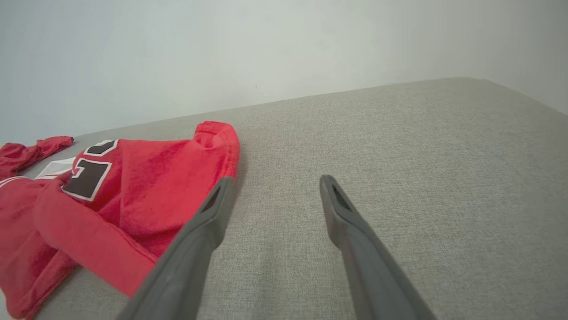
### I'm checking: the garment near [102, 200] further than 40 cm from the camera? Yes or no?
no

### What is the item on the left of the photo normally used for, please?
Wearing as clothing

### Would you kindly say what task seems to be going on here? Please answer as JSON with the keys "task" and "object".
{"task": "probably picking up or folding clothing", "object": "red garment"}

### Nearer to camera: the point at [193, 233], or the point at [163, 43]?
Should be the point at [193, 233].

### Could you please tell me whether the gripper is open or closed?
The gripper is open.

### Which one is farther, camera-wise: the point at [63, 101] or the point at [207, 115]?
It's the point at [63, 101].

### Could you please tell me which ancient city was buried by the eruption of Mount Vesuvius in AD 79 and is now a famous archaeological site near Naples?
Pompeii

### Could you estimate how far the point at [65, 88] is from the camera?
Depth: 62.5 cm.

